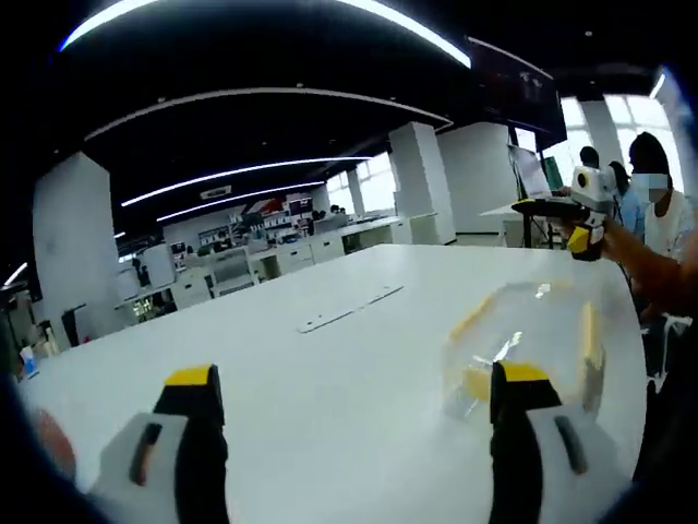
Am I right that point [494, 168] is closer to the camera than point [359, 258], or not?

No.

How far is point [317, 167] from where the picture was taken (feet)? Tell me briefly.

The camera is 18.8 ft from point [317, 167].

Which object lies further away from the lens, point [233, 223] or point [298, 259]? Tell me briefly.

Point [233, 223], I'd say.

